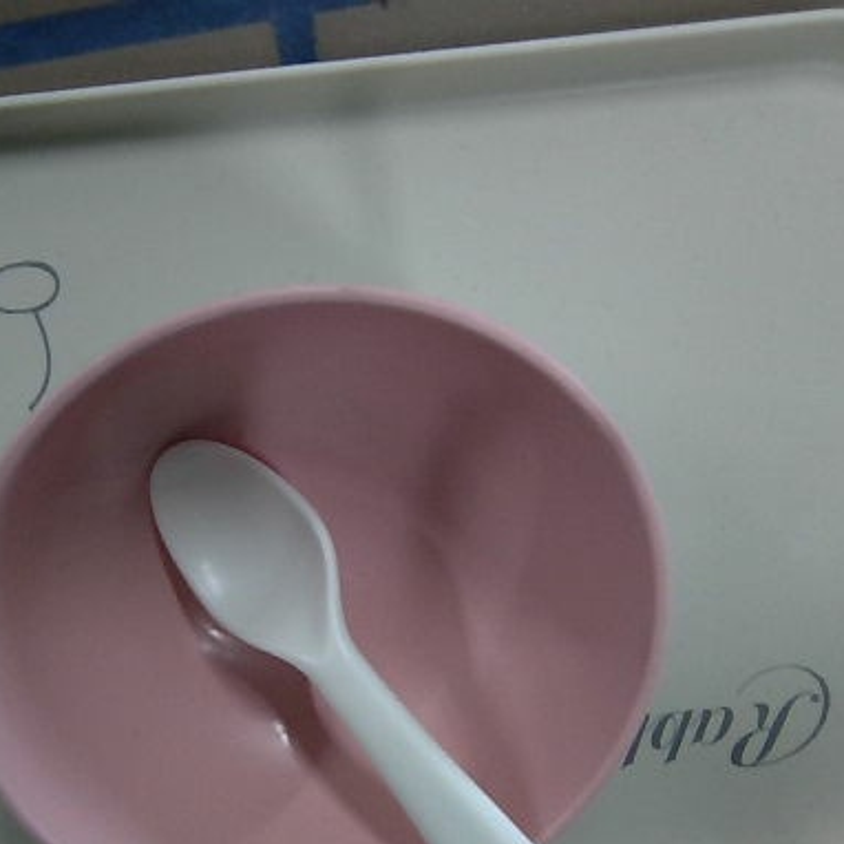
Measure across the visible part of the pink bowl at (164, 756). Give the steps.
True size: about 13.6 cm
Edges: (9, 803), (605, 419)
Apparent size = sqrt((605 - 9)^2 + (803 - 419)^2) = 709 px
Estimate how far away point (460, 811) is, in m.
0.21
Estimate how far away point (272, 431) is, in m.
0.23
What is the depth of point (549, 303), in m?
0.25
